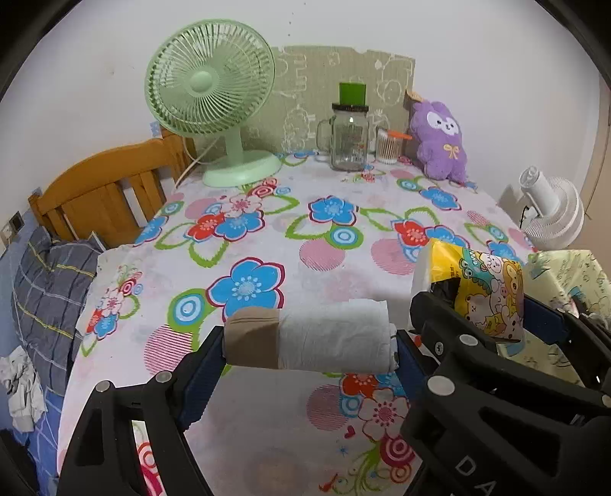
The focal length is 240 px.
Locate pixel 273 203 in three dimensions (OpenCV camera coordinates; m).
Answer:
(-0.055, -0.099, 0.362)

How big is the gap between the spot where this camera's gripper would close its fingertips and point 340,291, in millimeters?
111

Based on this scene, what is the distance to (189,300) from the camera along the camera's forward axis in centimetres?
22.9

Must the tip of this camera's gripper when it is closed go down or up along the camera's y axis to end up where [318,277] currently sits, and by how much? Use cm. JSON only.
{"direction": "up", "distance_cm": 2.3}

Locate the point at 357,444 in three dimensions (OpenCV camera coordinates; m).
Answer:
(0.036, 0.130, 0.133)

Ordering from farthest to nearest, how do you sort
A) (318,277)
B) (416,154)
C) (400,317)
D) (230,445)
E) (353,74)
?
(416,154)
(353,74)
(318,277)
(400,317)
(230,445)

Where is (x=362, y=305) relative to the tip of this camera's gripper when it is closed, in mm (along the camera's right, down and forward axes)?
(27, -16, -19)

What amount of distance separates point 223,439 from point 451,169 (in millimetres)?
595

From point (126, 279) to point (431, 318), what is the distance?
0.341 m

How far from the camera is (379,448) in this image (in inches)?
5.09

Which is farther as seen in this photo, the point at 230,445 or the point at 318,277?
the point at 318,277

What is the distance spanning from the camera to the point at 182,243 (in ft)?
0.978

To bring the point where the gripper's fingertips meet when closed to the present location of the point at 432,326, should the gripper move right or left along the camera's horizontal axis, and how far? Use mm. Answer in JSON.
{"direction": "right", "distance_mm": 49}

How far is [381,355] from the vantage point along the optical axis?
0.316 feet

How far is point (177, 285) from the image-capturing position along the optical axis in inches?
9.60

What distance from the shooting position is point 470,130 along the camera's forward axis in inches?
18.66

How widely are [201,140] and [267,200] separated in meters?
0.335

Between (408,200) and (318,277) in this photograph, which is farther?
(408,200)

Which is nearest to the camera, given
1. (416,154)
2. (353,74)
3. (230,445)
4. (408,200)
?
(230,445)

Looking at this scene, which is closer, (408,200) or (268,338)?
(268,338)

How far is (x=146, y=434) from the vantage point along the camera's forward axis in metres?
0.125

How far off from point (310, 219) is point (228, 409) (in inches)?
10.16

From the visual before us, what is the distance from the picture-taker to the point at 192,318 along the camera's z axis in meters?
0.214

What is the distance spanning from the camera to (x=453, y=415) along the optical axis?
0.126ft

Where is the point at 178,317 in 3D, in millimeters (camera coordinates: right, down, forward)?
(-135, 53, 213)

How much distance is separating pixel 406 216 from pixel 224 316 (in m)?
0.289

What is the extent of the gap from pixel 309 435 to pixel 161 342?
6.40 inches
